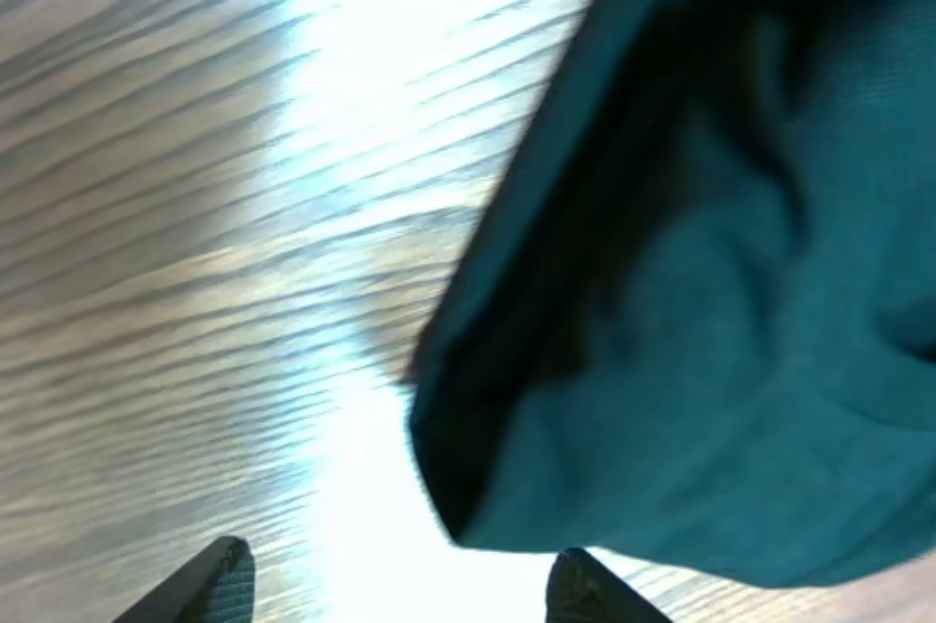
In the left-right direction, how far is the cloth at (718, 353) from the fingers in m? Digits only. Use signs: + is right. +0.102
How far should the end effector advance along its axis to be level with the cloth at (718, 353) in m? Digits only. 0.110
